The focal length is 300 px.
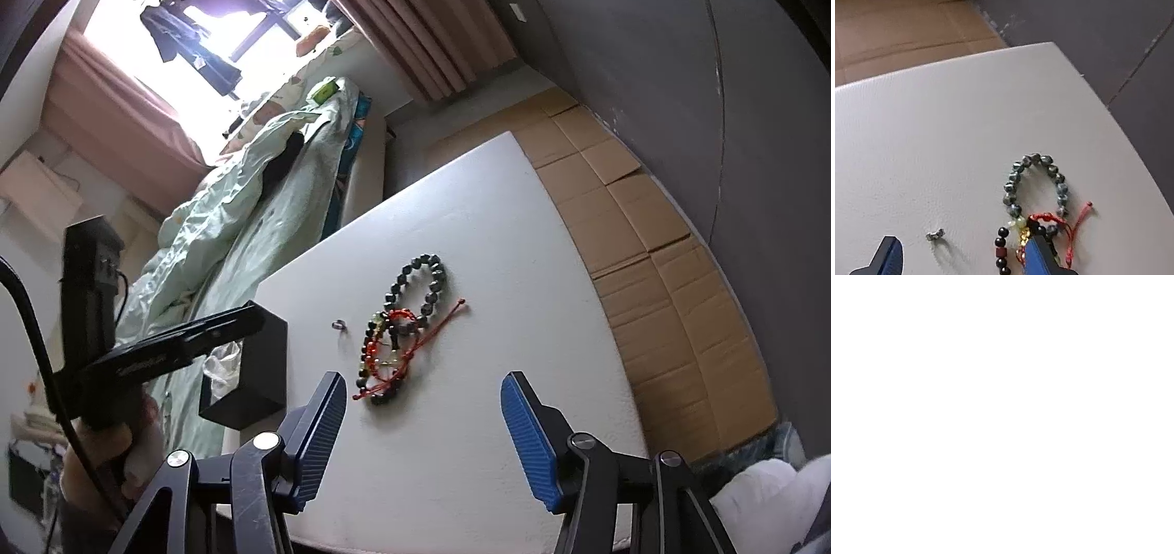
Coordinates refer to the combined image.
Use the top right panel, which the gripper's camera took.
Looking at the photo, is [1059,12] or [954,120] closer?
[954,120]

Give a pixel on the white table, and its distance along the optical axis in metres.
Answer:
(863, 130), 0.217 metres

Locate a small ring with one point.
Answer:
[934,236]

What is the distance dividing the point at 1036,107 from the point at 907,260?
17.8cm

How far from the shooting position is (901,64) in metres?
0.848

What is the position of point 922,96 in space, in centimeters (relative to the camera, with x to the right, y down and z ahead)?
(-7.1, -3.7, 25.2)

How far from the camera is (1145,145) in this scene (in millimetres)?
649

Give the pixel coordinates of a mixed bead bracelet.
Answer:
(1007, 265)

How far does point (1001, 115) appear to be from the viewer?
263mm

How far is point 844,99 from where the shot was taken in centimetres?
22.8

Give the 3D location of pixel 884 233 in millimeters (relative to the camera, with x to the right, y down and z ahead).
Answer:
(-80, 64, 181)

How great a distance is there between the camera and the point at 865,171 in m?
0.200

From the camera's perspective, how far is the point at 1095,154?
0.269 metres

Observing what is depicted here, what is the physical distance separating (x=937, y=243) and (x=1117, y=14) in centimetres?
63.5

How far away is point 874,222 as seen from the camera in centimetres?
18.3

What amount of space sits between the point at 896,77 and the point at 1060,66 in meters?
0.175

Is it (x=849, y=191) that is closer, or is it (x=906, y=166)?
(x=849, y=191)

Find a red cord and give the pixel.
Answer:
(1075, 221)

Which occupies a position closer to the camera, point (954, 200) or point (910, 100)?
point (954, 200)

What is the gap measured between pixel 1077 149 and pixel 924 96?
0.474ft

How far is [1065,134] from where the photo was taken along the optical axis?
27.2cm
